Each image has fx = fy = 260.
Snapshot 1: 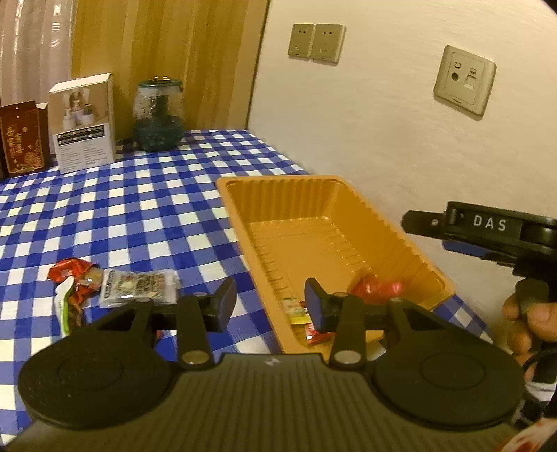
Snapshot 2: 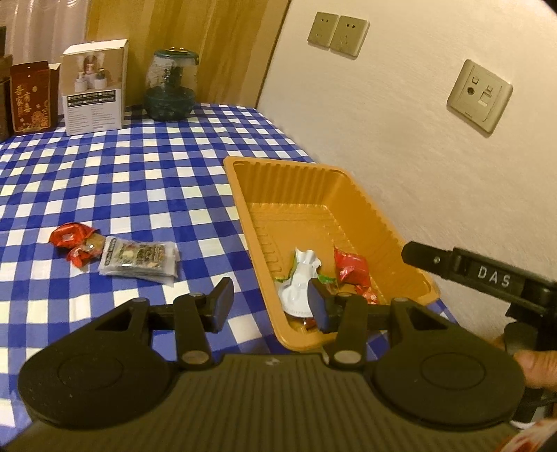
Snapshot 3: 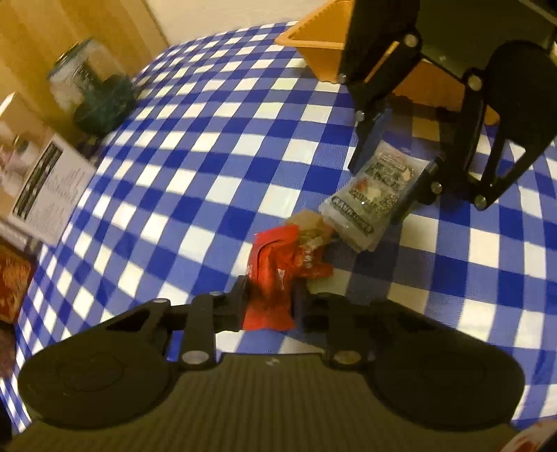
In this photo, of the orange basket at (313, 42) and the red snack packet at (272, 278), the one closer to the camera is the red snack packet.
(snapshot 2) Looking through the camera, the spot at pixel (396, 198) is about forty-one centimetres away.
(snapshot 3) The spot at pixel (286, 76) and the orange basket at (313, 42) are nine centimetres apart.
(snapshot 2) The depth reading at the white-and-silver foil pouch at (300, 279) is twenty-eight centimetres.
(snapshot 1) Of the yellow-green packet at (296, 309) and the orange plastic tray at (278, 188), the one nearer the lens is the yellow-green packet.
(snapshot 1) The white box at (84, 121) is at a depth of thirty-nine centimetres.
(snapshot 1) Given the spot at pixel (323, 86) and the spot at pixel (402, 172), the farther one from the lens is the spot at pixel (323, 86).
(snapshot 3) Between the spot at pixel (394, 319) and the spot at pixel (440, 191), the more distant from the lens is the spot at pixel (440, 191).
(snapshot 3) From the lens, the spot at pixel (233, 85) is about thirty-two centimetres away.
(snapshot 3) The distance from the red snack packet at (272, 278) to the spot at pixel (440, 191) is eleven centimetres.
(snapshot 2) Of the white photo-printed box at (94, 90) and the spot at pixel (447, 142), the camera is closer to the spot at pixel (447, 142).
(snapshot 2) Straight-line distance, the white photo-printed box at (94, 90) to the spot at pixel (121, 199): twenty-seven centimetres.
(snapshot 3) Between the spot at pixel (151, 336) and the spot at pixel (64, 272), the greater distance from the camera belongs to the spot at pixel (64, 272).
